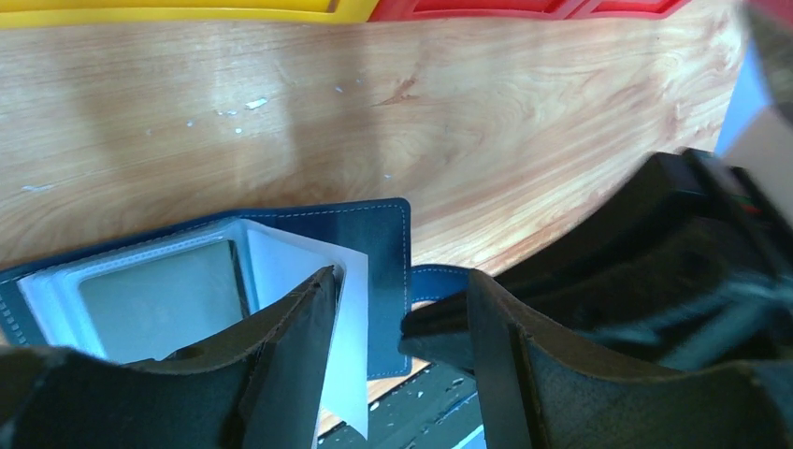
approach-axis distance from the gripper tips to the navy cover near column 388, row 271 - 2.7 centimetres.
